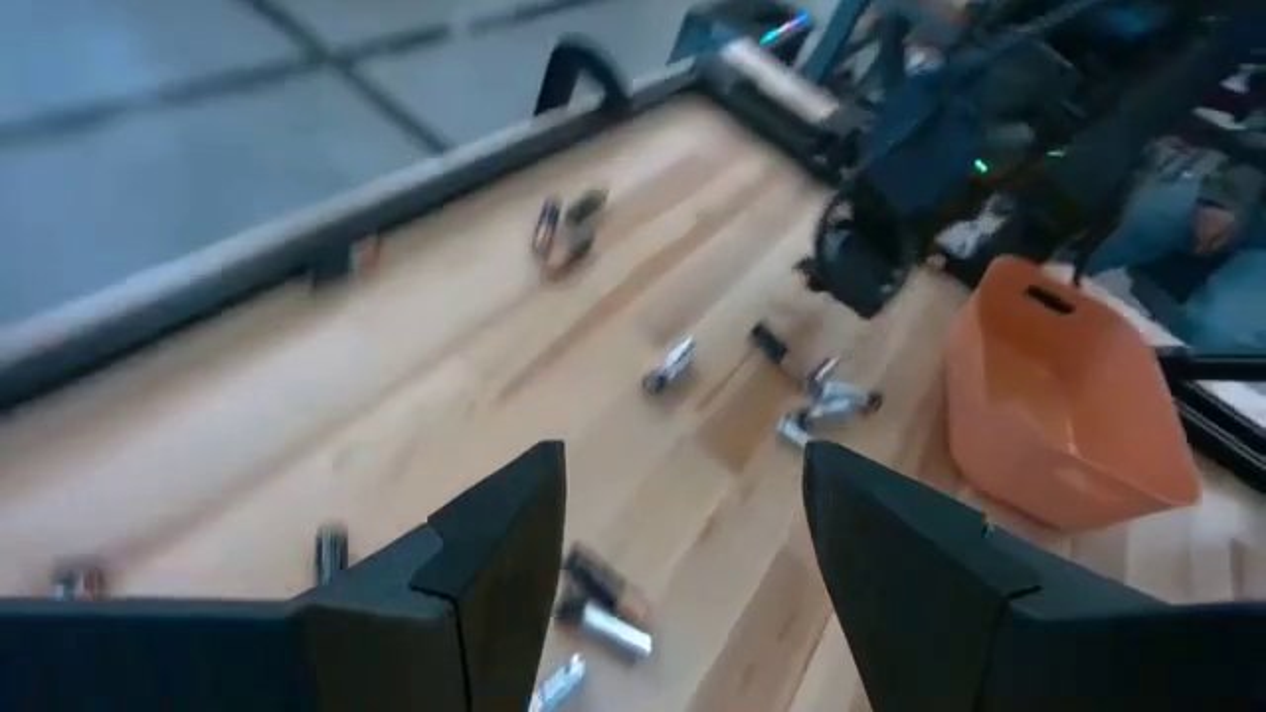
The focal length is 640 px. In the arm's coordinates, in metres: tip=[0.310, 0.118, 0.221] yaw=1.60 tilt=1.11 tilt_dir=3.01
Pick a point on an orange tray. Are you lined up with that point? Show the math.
Orange tray: pixel (1031, 445)
Going straight down, the gripper lands: below the picture
Offset right in the picture ≈ 0.310 m
Offset up in the picture ≈ 0.176 m
Picture right, in the arm's axes = (cos(yaw), sin(yaw)) = (cos(1.60), sin(1.60)) = (-0.029, 1.000)
Picture up, in the arm's axes = (-sin(yaw), cos(yaw)) = (-1.000, -0.029)
Move = offset right · picture right + offset up · picture up = 0.310 · (-0.029, 1.000) + 0.176 · (-1.000, -0.029) = (-0.185, 0.305) m
Goal = tip + move = (0.310, 0.118) + (-0.185, 0.305) = (0.125, 0.423) m
Distance to move = √((-0.185)² + 0.305²) = 0.357 m
Lined up (within 0.02 m)? 0.357 ≥ 0.02, so no
